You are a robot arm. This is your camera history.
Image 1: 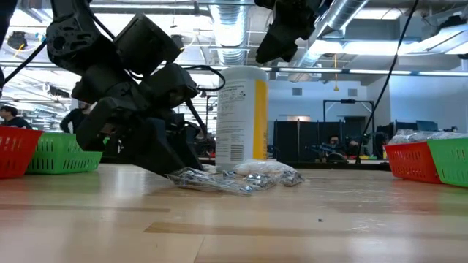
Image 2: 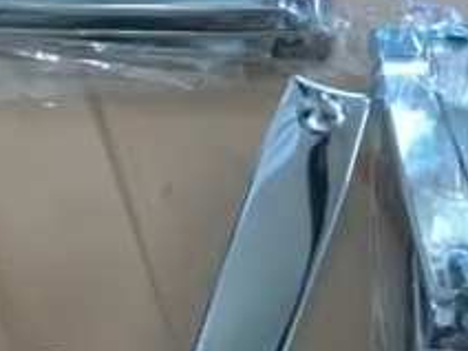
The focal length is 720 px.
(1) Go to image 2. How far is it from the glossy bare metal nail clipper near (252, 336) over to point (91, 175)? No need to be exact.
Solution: about 41 millimeters
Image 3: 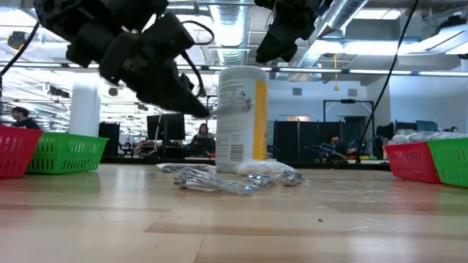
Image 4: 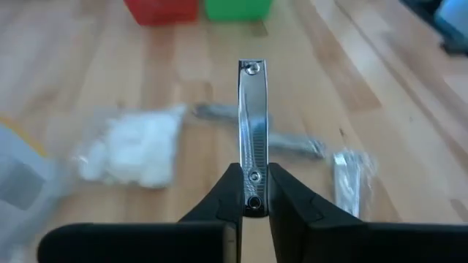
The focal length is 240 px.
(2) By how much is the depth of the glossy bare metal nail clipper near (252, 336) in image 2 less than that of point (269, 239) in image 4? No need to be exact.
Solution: 67 millimeters
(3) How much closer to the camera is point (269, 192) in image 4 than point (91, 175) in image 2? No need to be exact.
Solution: 31 millimeters
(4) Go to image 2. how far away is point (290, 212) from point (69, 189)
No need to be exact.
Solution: about 38 millimeters
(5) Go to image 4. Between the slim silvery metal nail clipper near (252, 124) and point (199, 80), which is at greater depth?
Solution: point (199, 80)
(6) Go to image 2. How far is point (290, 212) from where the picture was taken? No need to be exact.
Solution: about 116 millimeters
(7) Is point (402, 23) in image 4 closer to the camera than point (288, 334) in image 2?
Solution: nope
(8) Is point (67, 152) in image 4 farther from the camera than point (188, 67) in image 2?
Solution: yep
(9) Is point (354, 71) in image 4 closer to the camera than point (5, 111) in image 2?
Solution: nope
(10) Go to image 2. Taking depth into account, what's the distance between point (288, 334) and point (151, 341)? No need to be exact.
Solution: about 21 millimeters
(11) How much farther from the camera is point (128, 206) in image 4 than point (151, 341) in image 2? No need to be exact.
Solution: 81 millimeters
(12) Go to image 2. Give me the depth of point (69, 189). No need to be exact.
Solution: about 122 millimeters
